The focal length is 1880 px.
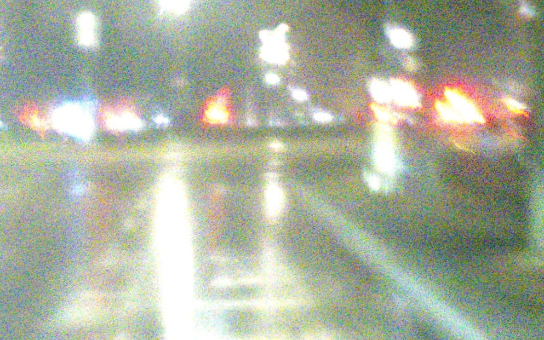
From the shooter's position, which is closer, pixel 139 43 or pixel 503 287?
pixel 503 287

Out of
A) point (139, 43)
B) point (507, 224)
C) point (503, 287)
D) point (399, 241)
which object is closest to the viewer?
point (503, 287)

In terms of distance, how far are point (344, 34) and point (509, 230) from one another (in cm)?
2918

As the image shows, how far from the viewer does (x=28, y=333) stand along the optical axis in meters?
13.9

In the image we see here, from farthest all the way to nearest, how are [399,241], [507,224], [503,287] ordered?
1. [507,224]
2. [399,241]
3. [503,287]

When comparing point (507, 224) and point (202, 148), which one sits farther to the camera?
point (202, 148)

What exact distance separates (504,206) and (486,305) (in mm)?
15162

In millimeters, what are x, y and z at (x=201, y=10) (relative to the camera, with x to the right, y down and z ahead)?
(-2016, -4555, 53874)

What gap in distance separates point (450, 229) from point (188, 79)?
29168mm

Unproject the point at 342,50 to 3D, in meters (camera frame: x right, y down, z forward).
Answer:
(2.03, -3.39, 53.81)

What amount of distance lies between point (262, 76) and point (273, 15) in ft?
5.84

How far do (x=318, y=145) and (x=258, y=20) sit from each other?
3965 millimetres

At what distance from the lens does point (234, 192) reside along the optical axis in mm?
54036

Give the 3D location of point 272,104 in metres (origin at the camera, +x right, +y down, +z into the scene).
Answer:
(-0.01, -1.87, 53.90)

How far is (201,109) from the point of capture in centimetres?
5400

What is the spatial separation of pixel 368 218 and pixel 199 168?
2626cm

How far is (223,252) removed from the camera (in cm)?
5439

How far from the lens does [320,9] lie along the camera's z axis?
53.8 m

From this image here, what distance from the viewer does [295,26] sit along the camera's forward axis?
5387 cm

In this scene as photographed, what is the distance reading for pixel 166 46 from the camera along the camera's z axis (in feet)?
177

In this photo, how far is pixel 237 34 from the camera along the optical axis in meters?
53.9

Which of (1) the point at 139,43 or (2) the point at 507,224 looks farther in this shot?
(1) the point at 139,43

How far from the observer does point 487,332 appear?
1339 cm
